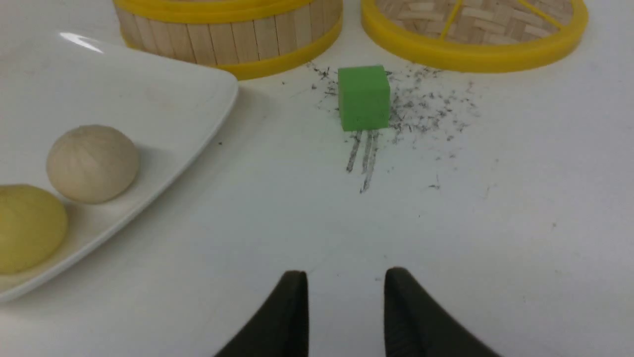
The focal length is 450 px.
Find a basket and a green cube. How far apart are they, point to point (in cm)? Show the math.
Basket: pixel (254, 37), depth ≈ 37.5 cm
Green cube: pixel (364, 85), depth ≈ 32.7 cm
Difference in the image plane ≈ 10.1 cm
Depth difference = 37.5 - 32.7 = 4.8 cm
Straight-line distance = √(difference in the image plane² + depth difference²) = √(10.1² + 4.8²) = 11.2 cm
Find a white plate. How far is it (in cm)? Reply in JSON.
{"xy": [78, 81], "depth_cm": 39.5}
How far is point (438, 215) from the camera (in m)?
0.281
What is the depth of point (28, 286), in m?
0.229
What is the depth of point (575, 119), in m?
0.345
